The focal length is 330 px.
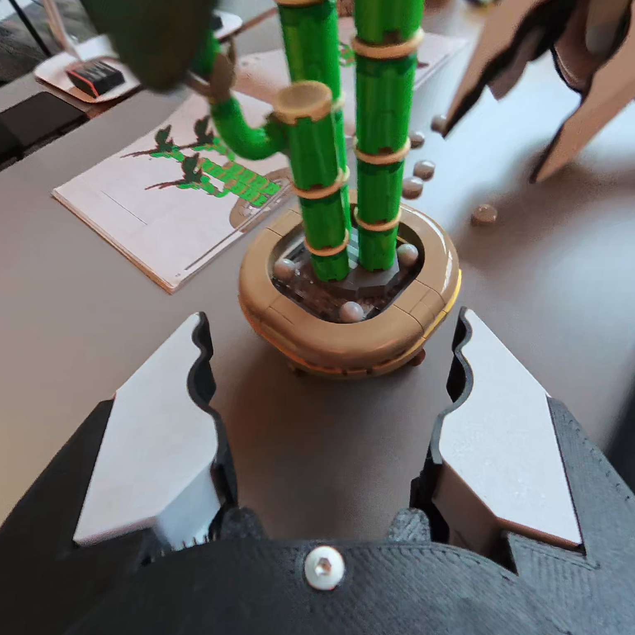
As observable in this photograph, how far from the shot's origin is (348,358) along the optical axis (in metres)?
0.13

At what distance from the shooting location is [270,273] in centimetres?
15.7

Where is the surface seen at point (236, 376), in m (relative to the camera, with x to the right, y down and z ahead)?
(-0.044, 0.034, 0.186)

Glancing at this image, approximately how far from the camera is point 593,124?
0.540 ft

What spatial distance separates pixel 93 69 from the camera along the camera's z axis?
394 mm

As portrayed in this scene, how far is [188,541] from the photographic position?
0.219ft

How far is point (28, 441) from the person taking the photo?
18.4cm

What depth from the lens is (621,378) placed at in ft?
0.51

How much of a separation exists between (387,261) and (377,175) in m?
0.04

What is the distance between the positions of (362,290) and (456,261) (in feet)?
0.14

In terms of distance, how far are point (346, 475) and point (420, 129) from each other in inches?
10.96

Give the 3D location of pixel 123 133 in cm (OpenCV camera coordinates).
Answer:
(-18.5, -17.6, 34.4)

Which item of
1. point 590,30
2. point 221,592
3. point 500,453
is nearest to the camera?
point 221,592

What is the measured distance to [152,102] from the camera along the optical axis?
14.57 inches

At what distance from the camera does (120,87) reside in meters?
0.39

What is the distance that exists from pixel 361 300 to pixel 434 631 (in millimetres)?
116

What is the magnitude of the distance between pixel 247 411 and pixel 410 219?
0.417 ft

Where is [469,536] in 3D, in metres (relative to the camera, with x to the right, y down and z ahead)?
(0.030, 0.043, 0.062)

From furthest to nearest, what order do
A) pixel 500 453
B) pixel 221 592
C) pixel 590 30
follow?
pixel 590 30 → pixel 500 453 → pixel 221 592

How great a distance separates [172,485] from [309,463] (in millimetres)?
101

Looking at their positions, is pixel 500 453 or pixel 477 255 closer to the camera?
pixel 500 453

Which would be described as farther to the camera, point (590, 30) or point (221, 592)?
point (590, 30)
